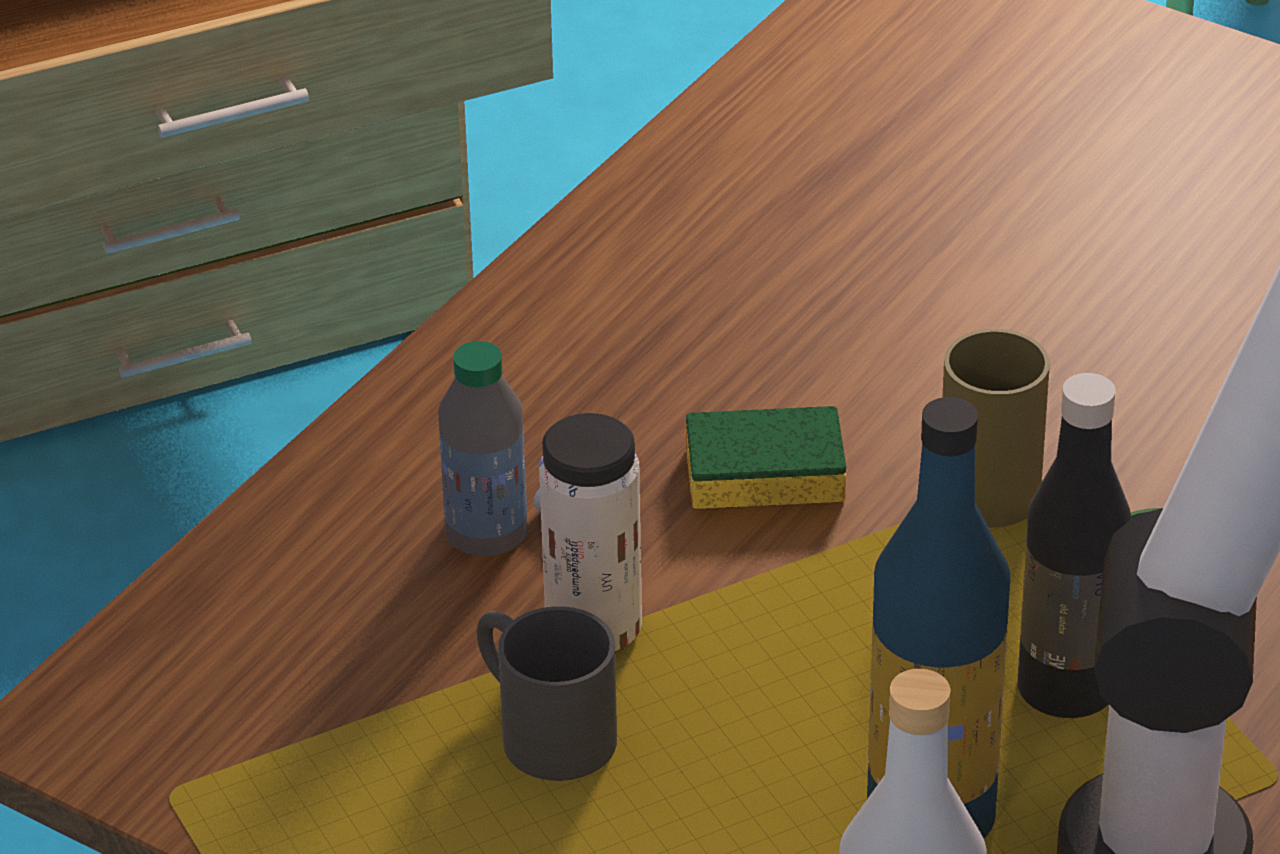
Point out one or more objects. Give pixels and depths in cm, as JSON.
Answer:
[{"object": "mug", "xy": [1005, 416], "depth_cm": 243.6}, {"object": "bottle", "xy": [945, 610], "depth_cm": 215.0}]

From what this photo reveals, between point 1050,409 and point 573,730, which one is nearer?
point 573,730

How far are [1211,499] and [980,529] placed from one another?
0.155 meters

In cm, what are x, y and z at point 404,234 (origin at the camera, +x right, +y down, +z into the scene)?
(-23.1, -18.9, 383.3)

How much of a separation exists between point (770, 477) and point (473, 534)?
0.194 meters

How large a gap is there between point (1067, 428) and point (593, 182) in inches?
25.22

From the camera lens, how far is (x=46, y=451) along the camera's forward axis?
3785 mm

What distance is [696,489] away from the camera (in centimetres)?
250.0

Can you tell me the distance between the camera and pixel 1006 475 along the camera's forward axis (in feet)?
8.094

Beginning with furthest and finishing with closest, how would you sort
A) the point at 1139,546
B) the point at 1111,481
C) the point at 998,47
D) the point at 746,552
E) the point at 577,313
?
the point at 998,47, the point at 577,313, the point at 746,552, the point at 1111,481, the point at 1139,546

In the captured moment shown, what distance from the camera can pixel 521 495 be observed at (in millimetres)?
2468

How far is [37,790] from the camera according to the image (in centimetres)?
232.4

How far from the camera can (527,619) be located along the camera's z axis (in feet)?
7.614

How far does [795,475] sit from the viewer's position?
8.193 ft

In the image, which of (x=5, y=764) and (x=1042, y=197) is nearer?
(x=5, y=764)

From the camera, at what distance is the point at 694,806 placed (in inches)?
90.71

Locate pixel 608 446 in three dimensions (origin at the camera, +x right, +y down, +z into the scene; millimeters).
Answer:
(-19, 12, 2323)

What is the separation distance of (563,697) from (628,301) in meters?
0.473
